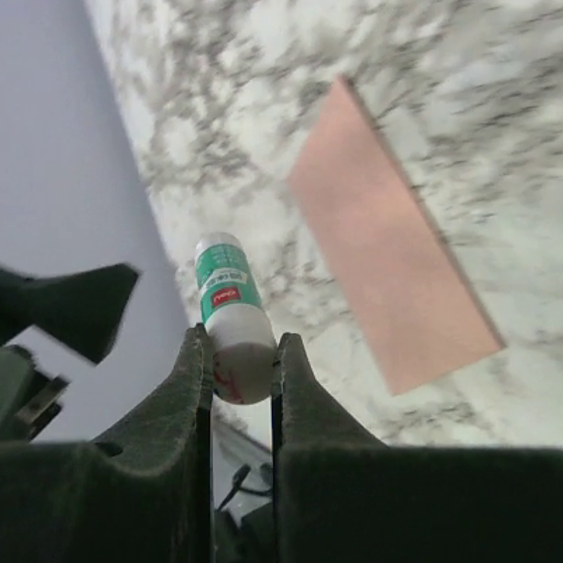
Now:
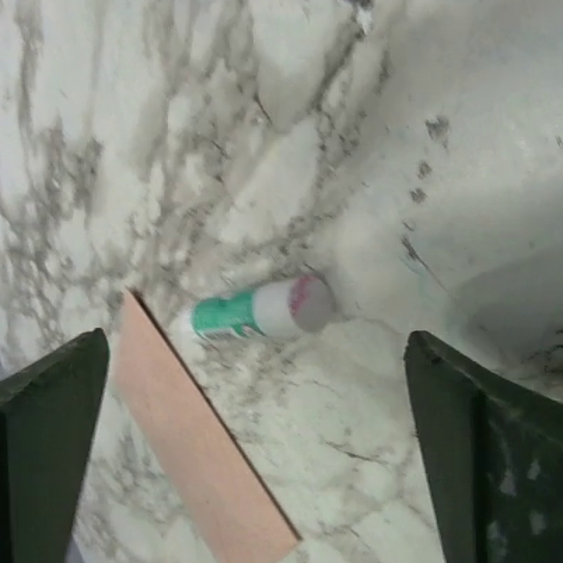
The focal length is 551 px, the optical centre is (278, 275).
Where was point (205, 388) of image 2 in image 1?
[418, 187]
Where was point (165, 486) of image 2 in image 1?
[328, 292]
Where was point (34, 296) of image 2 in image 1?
[197, 94]
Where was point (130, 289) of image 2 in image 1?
[340, 76]
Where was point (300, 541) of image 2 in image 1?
[502, 348]
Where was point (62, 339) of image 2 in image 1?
[226, 141]
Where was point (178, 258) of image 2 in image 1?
[423, 34]
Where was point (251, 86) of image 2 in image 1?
out of view
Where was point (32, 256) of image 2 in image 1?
[204, 49]
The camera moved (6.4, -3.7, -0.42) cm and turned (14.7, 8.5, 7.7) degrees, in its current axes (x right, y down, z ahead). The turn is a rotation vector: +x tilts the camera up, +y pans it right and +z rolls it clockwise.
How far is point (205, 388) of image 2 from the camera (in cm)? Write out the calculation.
Same point in image 1: (418, 187)
Lens distortion: small
With the camera's turn undone = (418, 187) rotated by (-14.7, -8.5, -7.7) degrees = (329, 318)
Shift in x = 329 - 205 = 124 px
Pixels from centre = 329 - 278 = 51 px
Depth = (focal length * move right - pixels from centre * move ahead) / shift = (551 * 6.4 - 51 * (-0.42)) / 124 = (3526.4 - (-21.42)) / 124 = 3547.82 / 124 = 28.6 cm
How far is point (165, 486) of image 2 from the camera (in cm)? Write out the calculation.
Same point in image 1: (328, 292)
Lens distortion: small
With the camera's turn undone = (328, 292) rotated by (-14.7, -8.5, -7.7) degrees = (258, 436)
Shift in x = 258 - 165 = 93 px
Pixels from centre = 258 - 278 = -20 px
Depth = (focal length * move right - pixels from centre * move ahead) / shift = (551 * 6.4 - (-20) * (-0.42)) / 93 = (3526.4 - 8.4) / 93 = 3518 / 93 = 37.8 cm
